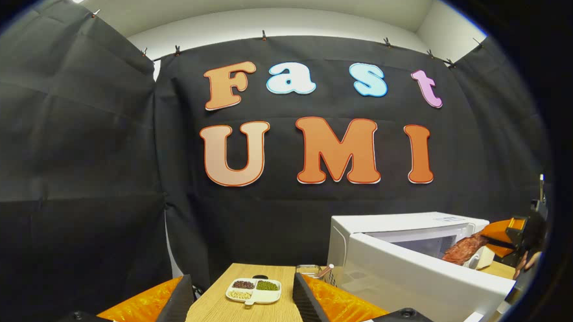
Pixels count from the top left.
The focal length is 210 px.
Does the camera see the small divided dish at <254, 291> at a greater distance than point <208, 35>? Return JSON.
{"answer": false}
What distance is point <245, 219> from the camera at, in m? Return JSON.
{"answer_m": 0.852}
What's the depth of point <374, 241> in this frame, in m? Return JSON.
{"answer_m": 0.328}
